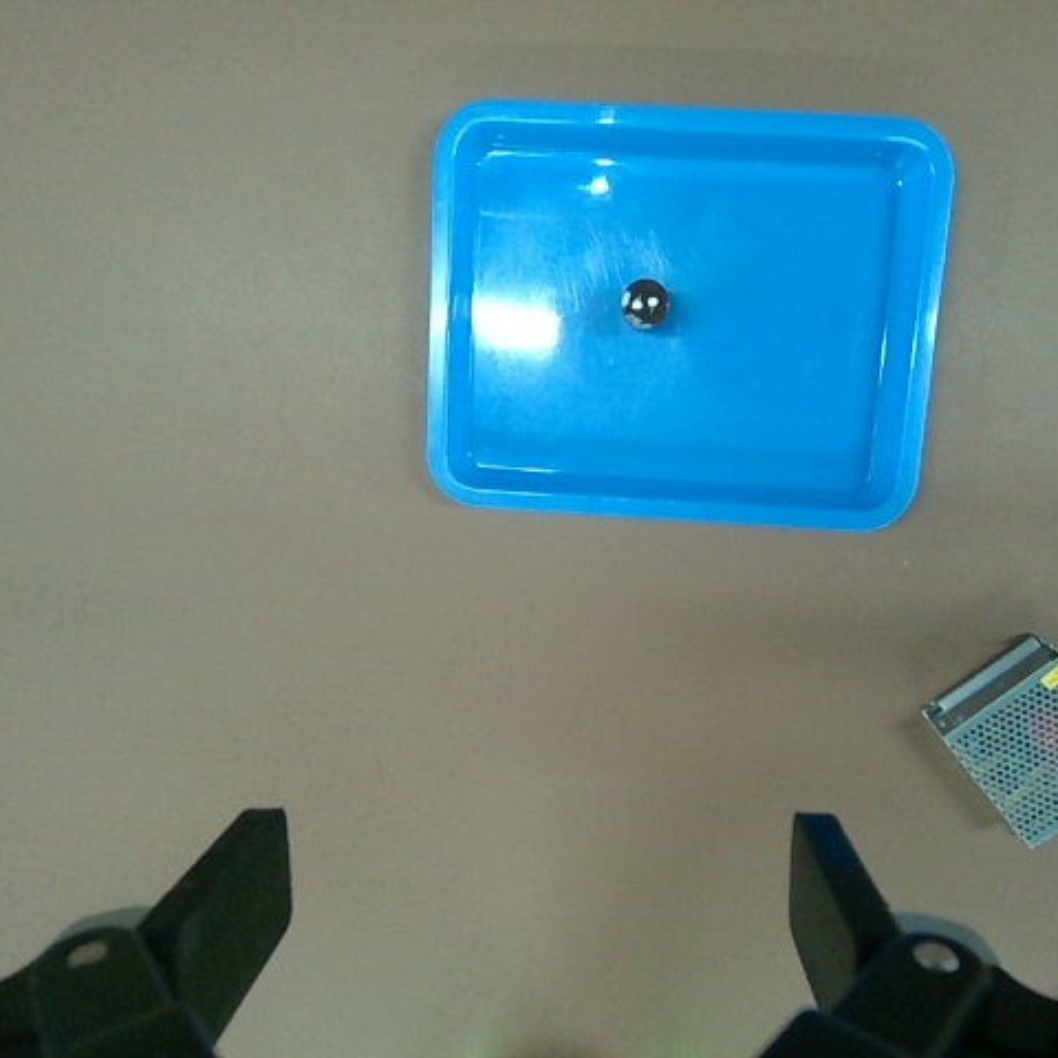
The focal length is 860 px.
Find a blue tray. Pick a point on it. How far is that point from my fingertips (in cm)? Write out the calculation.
Where the fingertips would meet: at (539, 861), depth ~ 16.4 cm
Blue tray: at (461, 331), depth ~ 58.5 cm
Ahead = object depth - fingertip depth = 58.5 - 16.4 = 42.1 cm
Right of the fingertips ~ -8.0 cm
Down from the fingertips ~ -20.4 cm
Total distance = sqrt(ahead**2 + right**2 + down**2) = sqrt(42.1**2 + (-8.0)**2 + (-20.4)**2) = 47.5 cm
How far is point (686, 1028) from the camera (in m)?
0.686
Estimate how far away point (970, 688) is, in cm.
61.2
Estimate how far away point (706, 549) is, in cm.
61.6
